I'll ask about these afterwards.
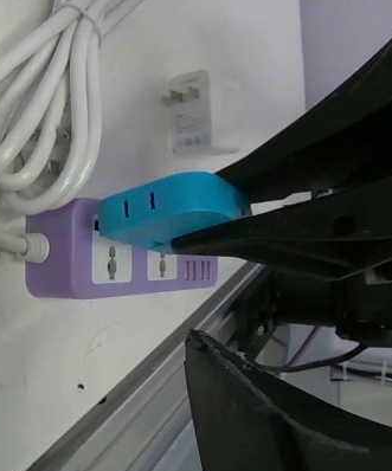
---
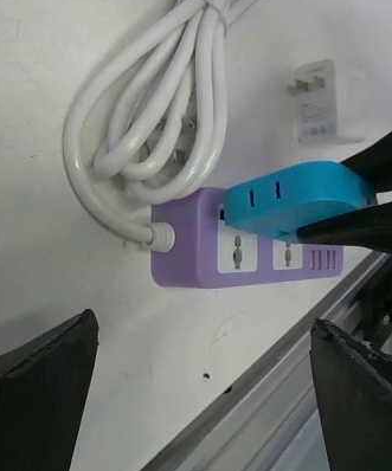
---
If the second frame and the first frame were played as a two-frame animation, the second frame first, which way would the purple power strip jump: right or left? left
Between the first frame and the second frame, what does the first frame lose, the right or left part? left
